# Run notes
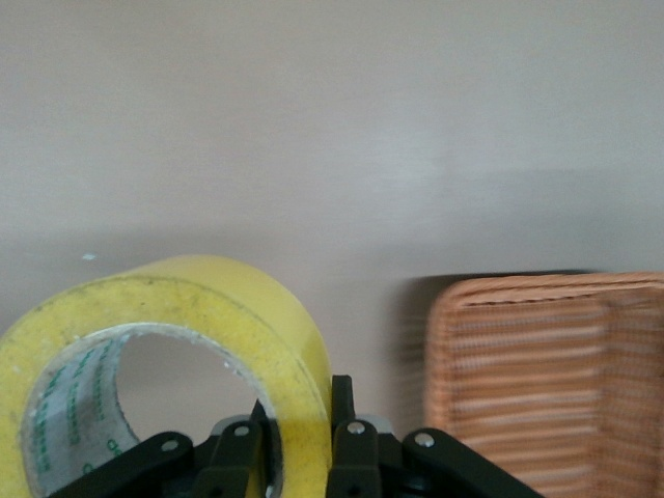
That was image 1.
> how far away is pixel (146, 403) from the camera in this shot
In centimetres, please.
35.6
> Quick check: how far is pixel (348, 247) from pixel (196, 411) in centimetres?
20.3
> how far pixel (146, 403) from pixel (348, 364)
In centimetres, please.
18.5
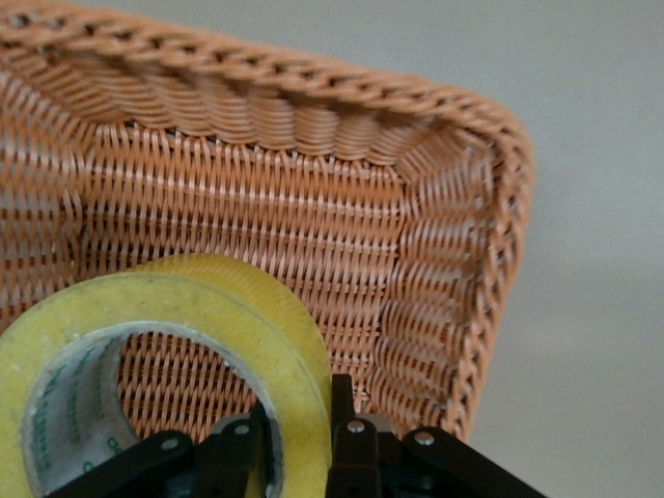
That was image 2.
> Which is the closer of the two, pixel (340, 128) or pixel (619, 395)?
pixel (340, 128)
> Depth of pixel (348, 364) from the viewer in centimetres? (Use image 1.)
37.6
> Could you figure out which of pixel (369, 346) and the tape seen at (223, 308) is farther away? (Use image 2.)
pixel (369, 346)
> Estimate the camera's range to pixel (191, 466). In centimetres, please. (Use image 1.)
10.8
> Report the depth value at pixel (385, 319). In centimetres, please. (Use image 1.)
37.7
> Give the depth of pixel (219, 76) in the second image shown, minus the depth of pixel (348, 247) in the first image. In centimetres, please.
-20.1
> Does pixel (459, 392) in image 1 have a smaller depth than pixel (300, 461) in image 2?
No.
